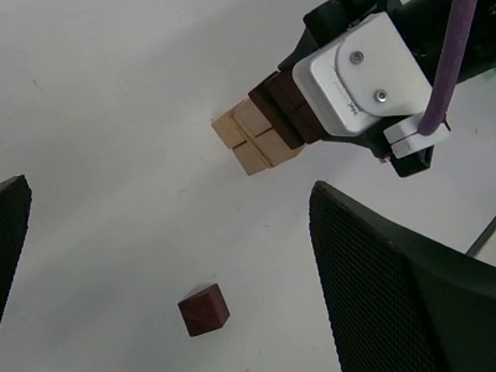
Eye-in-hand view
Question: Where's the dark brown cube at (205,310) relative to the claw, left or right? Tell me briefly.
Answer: Horizontally, the dark brown cube at (205,310) is offset from the gripper to the right.

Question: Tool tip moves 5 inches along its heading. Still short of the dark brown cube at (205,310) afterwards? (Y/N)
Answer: N

